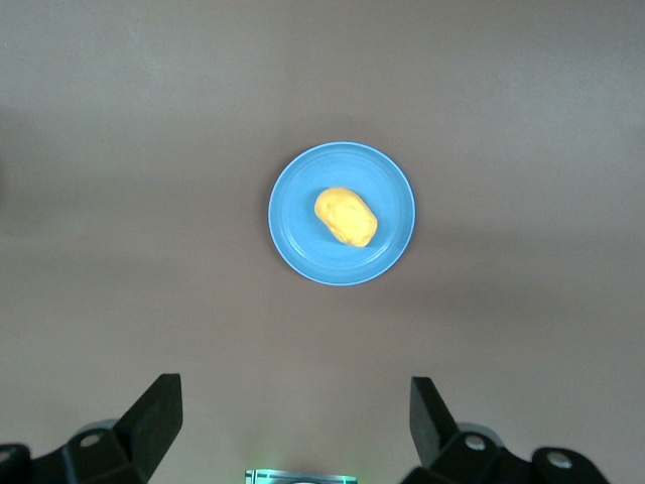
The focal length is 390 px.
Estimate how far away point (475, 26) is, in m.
0.49
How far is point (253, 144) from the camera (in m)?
0.53
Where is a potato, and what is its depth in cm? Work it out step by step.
Pixel: (339, 207)
Edge pixels: (325, 191), (368, 241)
Apparent size = sqrt((368 - 325)^2 + (241 - 191)^2) = 66 px
True size: about 8.7 cm
Depth = focal length * true size / apparent size = 390 * 8.7 / 66 = 51.4 cm
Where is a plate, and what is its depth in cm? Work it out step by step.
Pixel: (357, 166)
Edge pixels: (268, 213), (414, 213)
Apparent size = 414 - 268 = 146 px
True size: about 19.9 cm
Depth = focal length * true size / apparent size = 390 * 19.9 / 146 = 53.2 cm
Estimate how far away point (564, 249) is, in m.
0.57
